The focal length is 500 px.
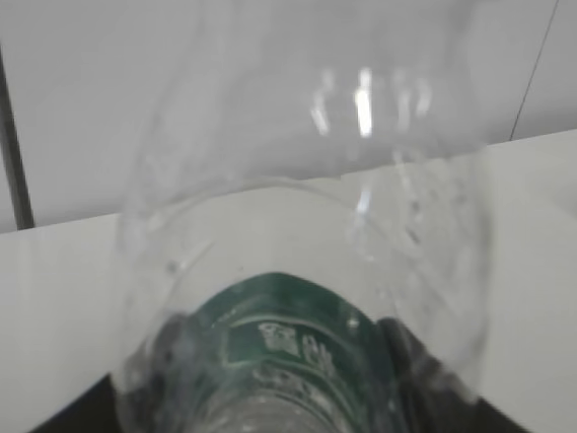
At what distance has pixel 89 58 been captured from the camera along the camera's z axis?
24.1cm

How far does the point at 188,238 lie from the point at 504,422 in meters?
0.21

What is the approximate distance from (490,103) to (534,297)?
0.692 ft

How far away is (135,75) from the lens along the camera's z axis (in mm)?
256

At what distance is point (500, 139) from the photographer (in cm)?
43.7

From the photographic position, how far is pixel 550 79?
0.43 m

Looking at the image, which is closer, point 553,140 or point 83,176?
point 83,176

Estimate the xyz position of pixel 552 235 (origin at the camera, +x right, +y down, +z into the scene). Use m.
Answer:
(0.154, 0.011, 0.298)

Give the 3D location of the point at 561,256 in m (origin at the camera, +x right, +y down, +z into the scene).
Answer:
(0.150, 0.022, 0.282)

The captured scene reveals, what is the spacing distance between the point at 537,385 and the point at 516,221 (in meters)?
0.13

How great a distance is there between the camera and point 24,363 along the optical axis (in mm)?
186

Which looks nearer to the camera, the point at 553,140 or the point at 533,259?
the point at 533,259

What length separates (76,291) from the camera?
0.22m

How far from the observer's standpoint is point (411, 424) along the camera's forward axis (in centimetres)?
9.0

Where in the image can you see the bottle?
(295,234)

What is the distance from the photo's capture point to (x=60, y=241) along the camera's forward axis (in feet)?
0.82

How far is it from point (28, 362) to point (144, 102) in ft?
0.46
